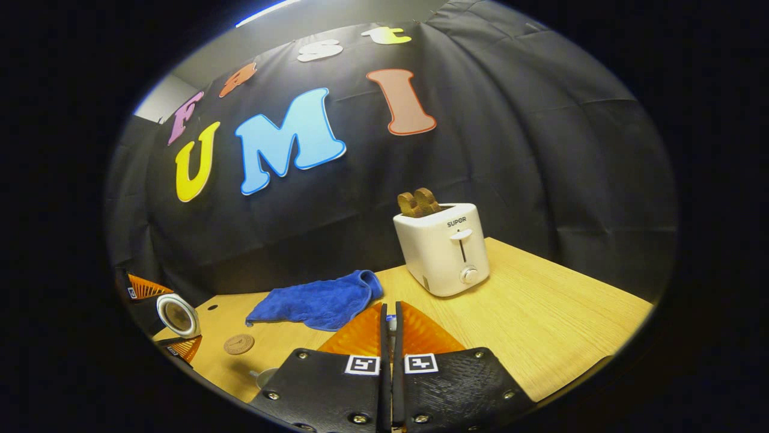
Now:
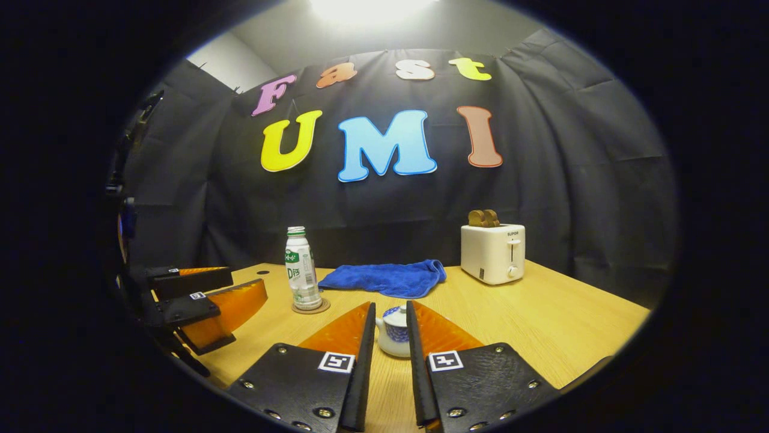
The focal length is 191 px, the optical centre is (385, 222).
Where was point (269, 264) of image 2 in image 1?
[220, 296]
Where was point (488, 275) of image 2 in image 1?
[434, 286]
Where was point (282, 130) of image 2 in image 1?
[189, 153]
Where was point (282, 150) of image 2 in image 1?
[190, 176]
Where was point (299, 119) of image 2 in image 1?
[201, 136]
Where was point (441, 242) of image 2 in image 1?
[379, 237]
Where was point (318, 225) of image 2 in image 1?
[238, 249]
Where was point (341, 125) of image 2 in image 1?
[238, 130]
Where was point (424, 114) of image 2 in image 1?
[325, 91]
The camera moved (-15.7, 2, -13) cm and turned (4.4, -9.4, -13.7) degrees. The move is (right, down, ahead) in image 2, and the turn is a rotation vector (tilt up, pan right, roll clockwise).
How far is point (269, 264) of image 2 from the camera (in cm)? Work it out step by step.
Same point in image 1: (220, 296)
Lens distortion: too large to triangulate
Estimated depth ≈ 74.2 cm
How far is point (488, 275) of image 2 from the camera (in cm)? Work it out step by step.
Same point in image 1: (434, 286)
Lens distortion: too large to triangulate
Estimated depth ≈ 41.2 cm
